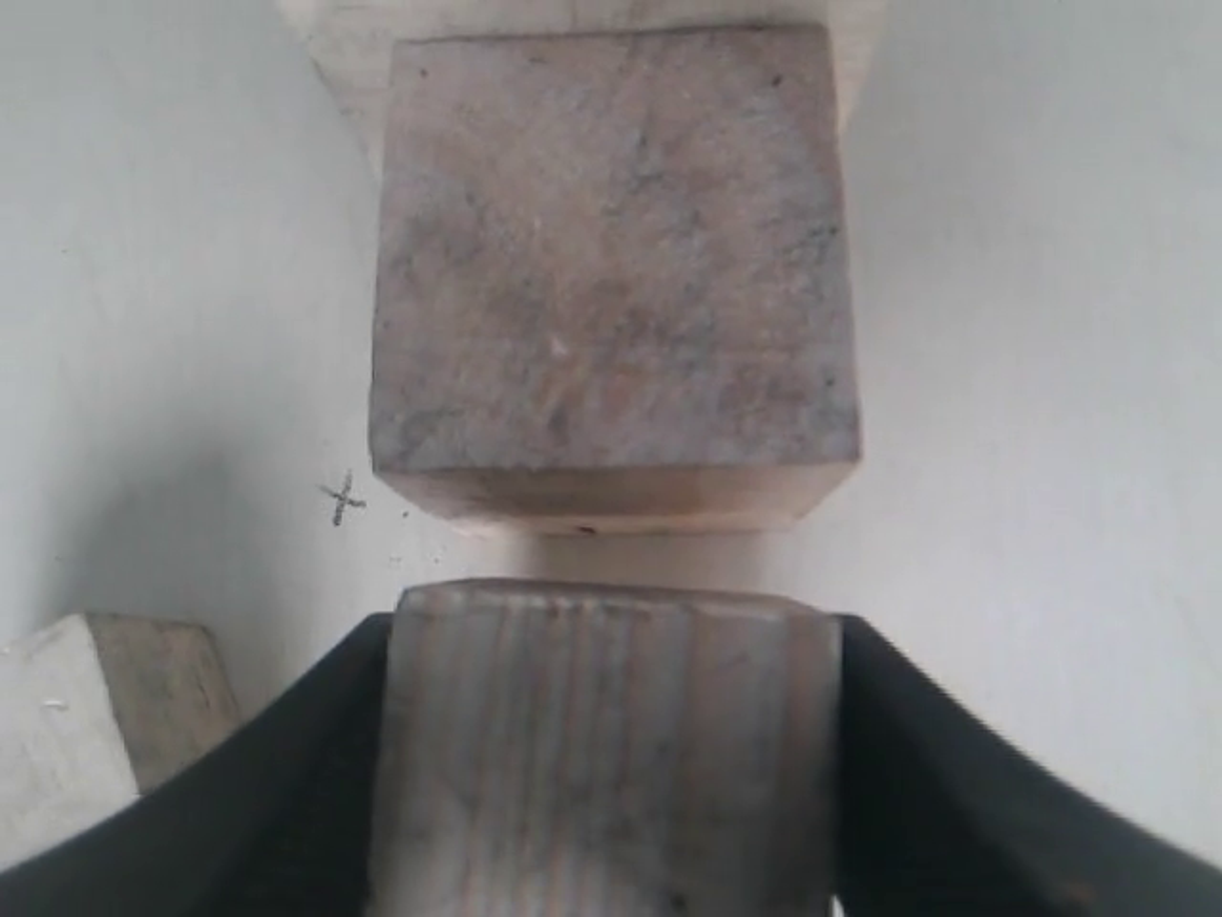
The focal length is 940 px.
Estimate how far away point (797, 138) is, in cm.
12.3
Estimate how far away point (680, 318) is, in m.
0.12
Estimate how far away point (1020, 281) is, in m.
0.18
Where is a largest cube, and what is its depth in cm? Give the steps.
Pixel: (613, 335)
Edges: (378, 293), (845, 274)
Apparent span = √((845 - 378)² + (293 - 274)²) = 467 px
Actual span ≈ 5.9 cm
Depth = focal length · actual span / apparent span = 940 · 5.9 / 467 = 11.9 cm
